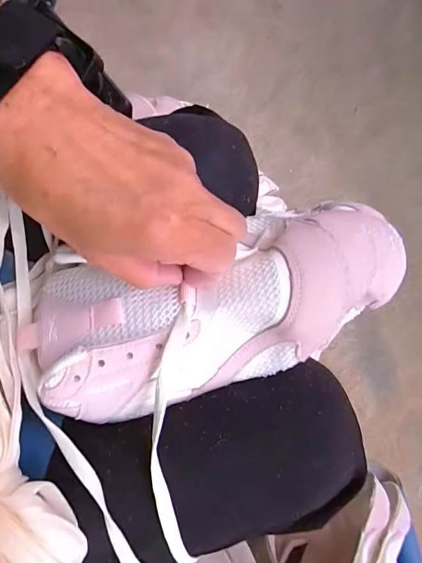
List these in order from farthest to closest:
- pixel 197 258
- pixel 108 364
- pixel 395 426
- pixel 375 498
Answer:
pixel 395 426 → pixel 375 498 → pixel 108 364 → pixel 197 258

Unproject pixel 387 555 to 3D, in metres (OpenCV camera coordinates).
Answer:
(0.203, 0.316, 0.421)

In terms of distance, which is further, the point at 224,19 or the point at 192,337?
the point at 224,19

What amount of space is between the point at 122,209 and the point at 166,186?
21mm

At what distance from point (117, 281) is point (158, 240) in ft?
0.244

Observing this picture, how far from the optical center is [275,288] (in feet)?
0.641

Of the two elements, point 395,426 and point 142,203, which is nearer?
point 142,203

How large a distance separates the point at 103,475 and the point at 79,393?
0.053 m

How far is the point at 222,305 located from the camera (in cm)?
20.5

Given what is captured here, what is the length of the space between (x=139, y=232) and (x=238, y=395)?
0.126m

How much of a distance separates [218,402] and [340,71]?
2.839 feet

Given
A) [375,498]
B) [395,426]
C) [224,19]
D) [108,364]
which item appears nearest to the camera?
[108,364]

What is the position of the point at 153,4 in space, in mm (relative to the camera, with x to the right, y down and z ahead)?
(-125, -595, 785)

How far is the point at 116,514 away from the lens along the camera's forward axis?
8.28 inches

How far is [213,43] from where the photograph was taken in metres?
0.800

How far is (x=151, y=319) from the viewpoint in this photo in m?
0.210

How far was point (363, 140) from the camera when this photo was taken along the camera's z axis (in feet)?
2.694

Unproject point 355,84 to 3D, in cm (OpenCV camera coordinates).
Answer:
(32.9, -44.9, 83.2)

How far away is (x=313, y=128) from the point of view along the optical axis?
2.625 feet

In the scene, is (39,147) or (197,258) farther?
(197,258)

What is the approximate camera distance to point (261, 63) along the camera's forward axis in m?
0.807

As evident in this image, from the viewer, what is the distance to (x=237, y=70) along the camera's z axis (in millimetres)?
791

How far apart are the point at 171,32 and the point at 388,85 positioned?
51.0cm
